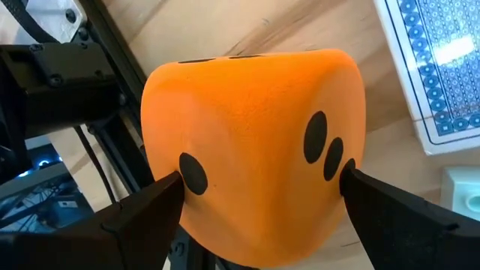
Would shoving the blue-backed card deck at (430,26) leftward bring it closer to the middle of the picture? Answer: Yes
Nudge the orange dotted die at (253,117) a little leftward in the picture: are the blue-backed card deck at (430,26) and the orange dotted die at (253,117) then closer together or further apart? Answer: Further apart
